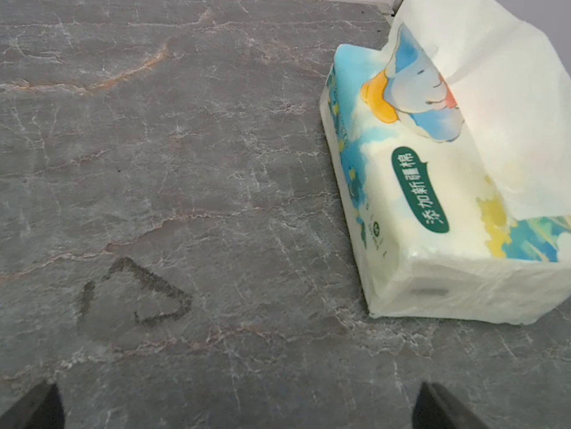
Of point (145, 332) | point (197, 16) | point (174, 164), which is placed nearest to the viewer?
point (145, 332)

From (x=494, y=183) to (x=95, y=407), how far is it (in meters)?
0.179

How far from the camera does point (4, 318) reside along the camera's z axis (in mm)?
164

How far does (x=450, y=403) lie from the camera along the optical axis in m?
0.091

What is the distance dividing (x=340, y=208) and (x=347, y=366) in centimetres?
8.5

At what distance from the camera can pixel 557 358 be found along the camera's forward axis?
0.728 feet

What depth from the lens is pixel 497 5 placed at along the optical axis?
0.216m

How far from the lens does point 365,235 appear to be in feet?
0.670

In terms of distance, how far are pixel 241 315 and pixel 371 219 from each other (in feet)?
0.236

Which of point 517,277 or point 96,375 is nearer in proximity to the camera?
point 96,375

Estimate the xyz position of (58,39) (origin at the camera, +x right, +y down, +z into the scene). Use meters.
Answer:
(-0.168, -0.121, 0.277)

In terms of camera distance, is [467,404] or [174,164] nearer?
[467,404]

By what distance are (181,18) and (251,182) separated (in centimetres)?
17.7

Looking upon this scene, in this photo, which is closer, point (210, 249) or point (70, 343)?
point (70, 343)

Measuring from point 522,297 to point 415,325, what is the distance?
1.82 inches

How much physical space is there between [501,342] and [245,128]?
175 mm

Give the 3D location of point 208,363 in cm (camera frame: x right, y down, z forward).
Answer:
(-3.3, 5.7, 17.6)

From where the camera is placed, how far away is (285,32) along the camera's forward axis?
1.149 feet

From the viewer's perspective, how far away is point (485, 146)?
188mm

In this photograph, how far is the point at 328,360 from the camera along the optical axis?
7.52 inches

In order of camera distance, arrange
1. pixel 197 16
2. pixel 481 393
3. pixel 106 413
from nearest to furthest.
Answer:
pixel 106 413 < pixel 481 393 < pixel 197 16

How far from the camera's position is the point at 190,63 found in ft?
0.967

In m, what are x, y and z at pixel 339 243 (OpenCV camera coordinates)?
(0.028, 0.014, 0.230)
